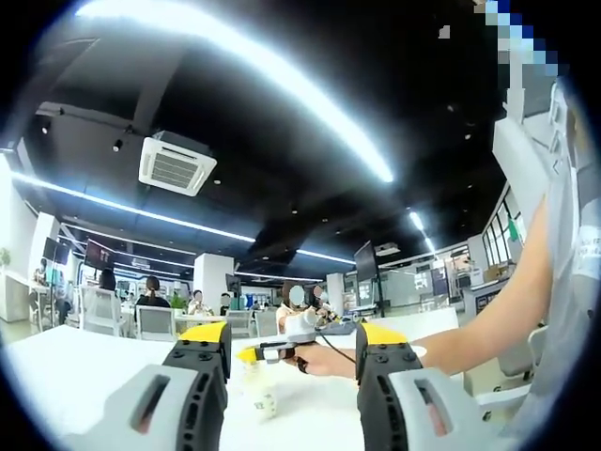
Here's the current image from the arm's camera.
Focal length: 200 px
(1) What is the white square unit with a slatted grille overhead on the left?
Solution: A ceiling air conditioner
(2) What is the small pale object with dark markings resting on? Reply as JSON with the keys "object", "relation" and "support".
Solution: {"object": "small pale object with dark markings", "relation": "on", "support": "white table"}
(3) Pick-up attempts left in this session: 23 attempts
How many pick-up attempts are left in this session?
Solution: 23 attempts
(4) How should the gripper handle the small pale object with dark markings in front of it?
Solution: Close the jaws gently around its sides and lift it slowly so it isn't crushed or tipped over.
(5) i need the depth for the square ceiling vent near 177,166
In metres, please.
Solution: 1.95 metres
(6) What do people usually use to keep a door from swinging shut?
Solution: A doorstop
